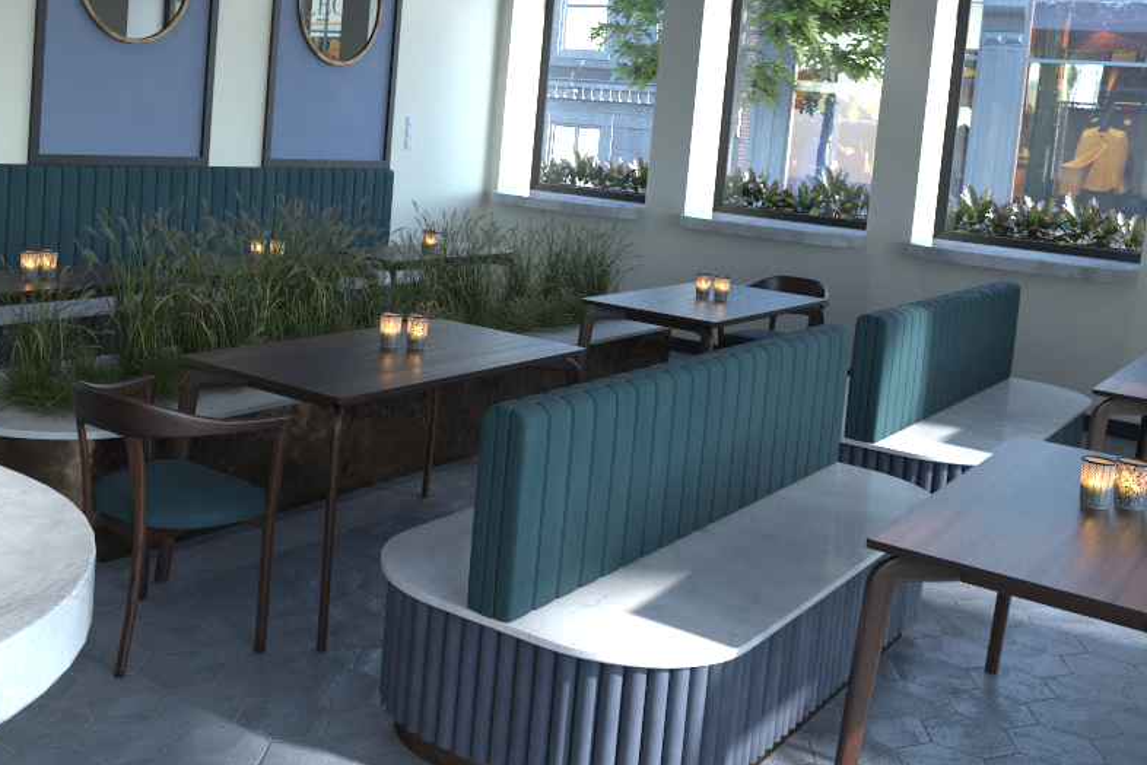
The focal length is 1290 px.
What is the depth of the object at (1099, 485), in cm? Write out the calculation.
Endpoints: (1099, 455), (1094, 509)
True size ≈ 13.8 cm
Apparent size = √((1099 − 1094)² + (509 − 455)²) = 54 px
Depth = focal length × true size ÷ apparent size = 1290 × 13.8 ÷ 54 = 329.7 cm
